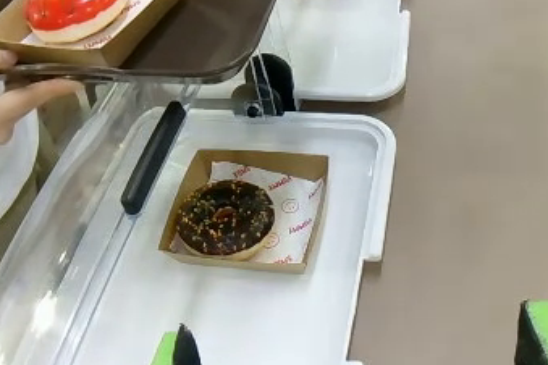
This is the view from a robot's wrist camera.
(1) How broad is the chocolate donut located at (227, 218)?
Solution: The chocolate donut located at (227, 218): about 3.6 in.
